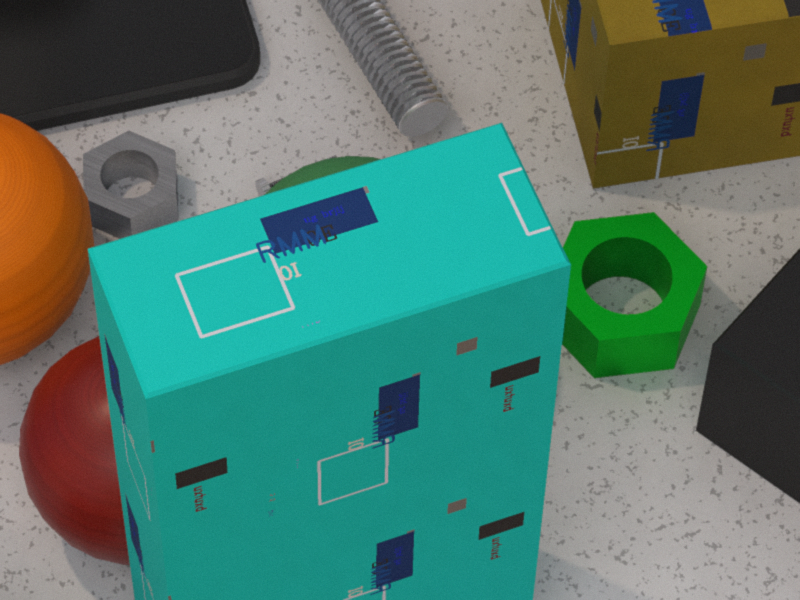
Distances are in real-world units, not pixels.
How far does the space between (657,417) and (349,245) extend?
21.1 centimetres

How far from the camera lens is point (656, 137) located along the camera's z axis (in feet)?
2.81

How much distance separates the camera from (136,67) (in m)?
0.88

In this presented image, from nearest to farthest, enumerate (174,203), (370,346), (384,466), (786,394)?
1. (370,346)
2. (384,466)
3. (786,394)
4. (174,203)

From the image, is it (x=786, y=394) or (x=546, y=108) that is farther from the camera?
(x=546, y=108)

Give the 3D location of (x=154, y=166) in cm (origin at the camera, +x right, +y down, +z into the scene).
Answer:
(-6.9, -3.7, 86.3)

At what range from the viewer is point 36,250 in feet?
2.62

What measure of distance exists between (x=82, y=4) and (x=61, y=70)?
2.4 cm

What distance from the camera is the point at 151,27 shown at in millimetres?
892

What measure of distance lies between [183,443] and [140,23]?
27.1 cm

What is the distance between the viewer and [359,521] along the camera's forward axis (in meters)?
0.71

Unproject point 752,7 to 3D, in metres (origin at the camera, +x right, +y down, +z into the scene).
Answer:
(0.094, -0.078, 0.822)

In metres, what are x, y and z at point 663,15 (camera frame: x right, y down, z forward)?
(0.070, -0.076, 0.820)

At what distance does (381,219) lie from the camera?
0.65 meters

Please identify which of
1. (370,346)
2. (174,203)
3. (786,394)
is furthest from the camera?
(174,203)

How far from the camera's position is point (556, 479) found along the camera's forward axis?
825mm

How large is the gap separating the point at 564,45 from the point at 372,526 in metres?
0.22

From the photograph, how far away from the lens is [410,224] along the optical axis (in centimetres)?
64.8

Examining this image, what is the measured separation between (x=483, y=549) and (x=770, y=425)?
10.1 centimetres

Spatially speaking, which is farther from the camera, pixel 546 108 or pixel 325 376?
pixel 546 108

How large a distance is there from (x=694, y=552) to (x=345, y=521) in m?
0.14

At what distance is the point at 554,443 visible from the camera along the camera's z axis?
0.83 m

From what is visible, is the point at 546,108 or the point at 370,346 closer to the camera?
the point at 370,346
